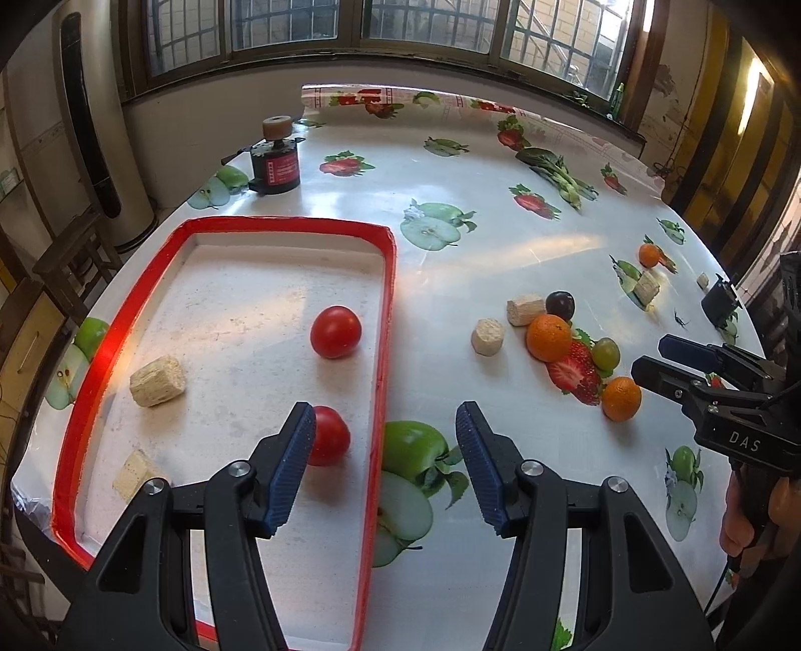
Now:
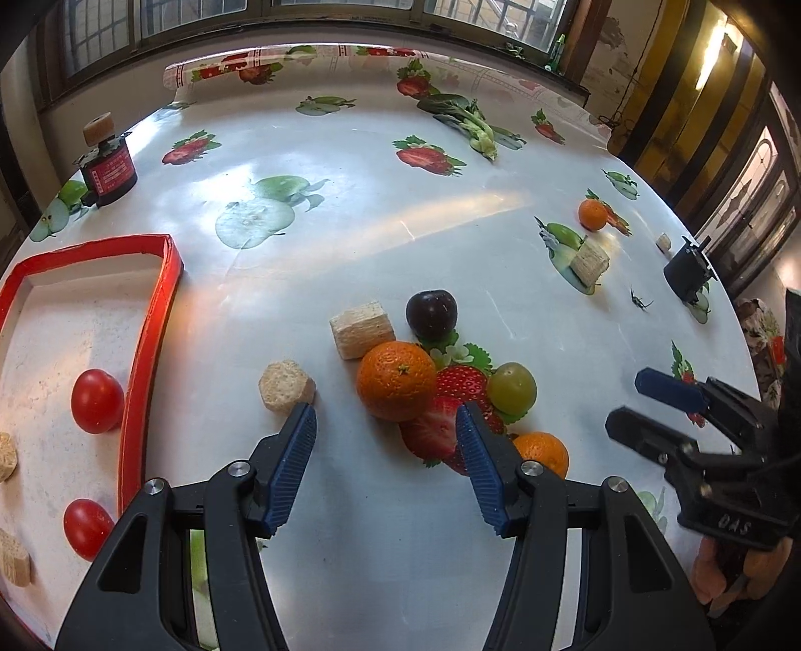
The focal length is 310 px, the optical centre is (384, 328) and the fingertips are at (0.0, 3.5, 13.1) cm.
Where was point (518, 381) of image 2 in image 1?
[611, 348]
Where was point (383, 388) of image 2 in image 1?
[549, 336]
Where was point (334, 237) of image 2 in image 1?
[490, 253]
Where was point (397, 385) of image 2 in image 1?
[557, 334]
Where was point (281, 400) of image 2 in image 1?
[492, 339]
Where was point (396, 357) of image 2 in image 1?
[554, 321]
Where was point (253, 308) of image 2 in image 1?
[448, 289]
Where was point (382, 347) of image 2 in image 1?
[543, 316]
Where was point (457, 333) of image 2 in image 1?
[571, 322]
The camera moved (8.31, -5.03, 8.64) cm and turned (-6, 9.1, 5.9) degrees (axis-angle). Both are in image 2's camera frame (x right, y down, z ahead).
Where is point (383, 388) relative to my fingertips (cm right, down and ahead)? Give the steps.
In image 1: (549, 336)
Lens distortion: too large to triangulate
Depth ≈ 12.5 cm
Right of the camera = (x - centre x) · depth / focal length = (383 - 384) · 12.5 / 310 = 0.0 cm
Down from the camera = (y - centre y) · depth / focal length = (388 - 328) · 12.5 / 310 = 2.4 cm
From the fingertips = (right, down, depth) - fingertips = (0.0, 2.4, 12.5) - (0.0, 3.5, 13.1) = (0.0, -1.1, -0.6) cm
If I closed now, would that point be between the fingertips? maybe
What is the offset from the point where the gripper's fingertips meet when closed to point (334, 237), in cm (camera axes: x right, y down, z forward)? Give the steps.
In image 1: (490, 253)
Lens distortion: too large to triangulate
Depth ≈ 20.1 cm
Right of the camera ≈ -3.4 cm
Down from the camera ≈ -6.2 cm
From the fingertips = (right, down, depth) - fingertips = (-3.4, -6.2, 20.1) - (0.0, 3.5, 13.1) = (-3.4, -9.7, 7.0) cm
If I closed now, would that point be between the fingertips? no
